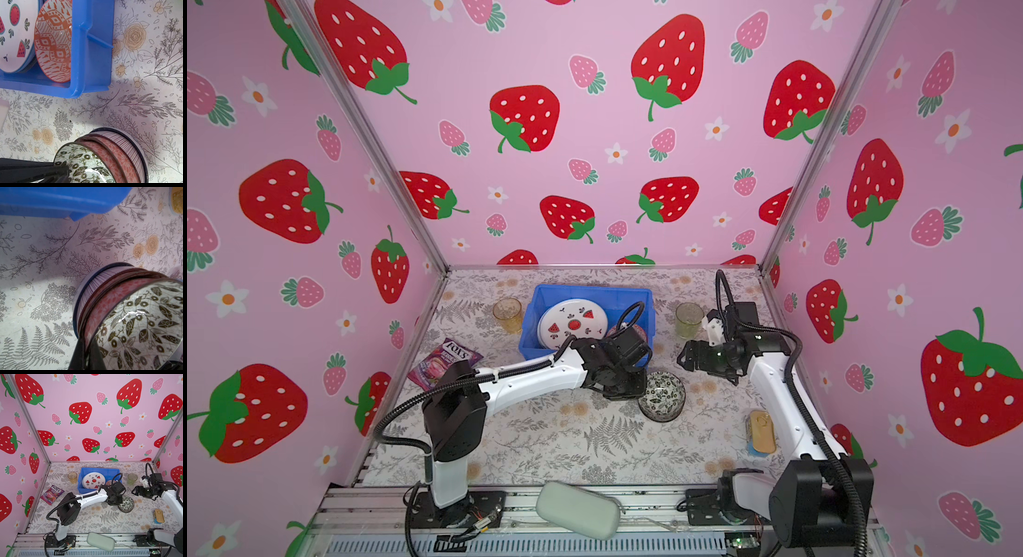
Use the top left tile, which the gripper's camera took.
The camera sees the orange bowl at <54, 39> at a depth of 29cm.
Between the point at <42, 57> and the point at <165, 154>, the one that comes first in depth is the point at <165, 154>.
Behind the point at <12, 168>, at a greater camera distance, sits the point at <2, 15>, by 21cm.
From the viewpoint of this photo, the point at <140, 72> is 23cm away.
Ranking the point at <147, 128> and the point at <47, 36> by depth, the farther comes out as the point at <47, 36>.
